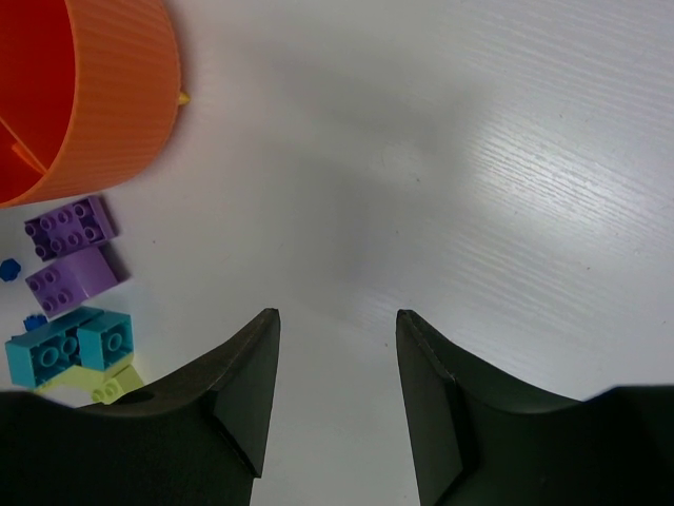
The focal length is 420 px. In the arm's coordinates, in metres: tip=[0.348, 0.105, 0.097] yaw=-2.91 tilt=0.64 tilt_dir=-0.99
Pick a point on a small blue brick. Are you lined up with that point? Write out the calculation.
Small blue brick: pixel (106, 336)
Where the gripper would land if lowered vertically: (383, 248)
Error right in the picture ≈ -0.199 m
Error up in the picture ≈ -0.071 m
Picture right, in the arm's axes = (cos(yaw), sin(yaw)) = (cos(-2.91), sin(-2.91)) = (-0.973, -0.230)
Picture up, in the arm's axes = (-sin(yaw), cos(yaw)) = (0.230, -0.973)
Move = error right × picture right + error up × picture up = -0.199 × (-0.973, -0.230) + (-0.071) × (0.230, -0.973) = (0.177, 0.115) m
Goal = tip + move = (0.348, 0.105) + (0.177, 0.115) = (0.525, 0.220) m
Length of the move = √(0.177² + 0.115²) = 0.211 m
Lined up (within 0.02 m)? 0.211 ≥ 0.02, so no
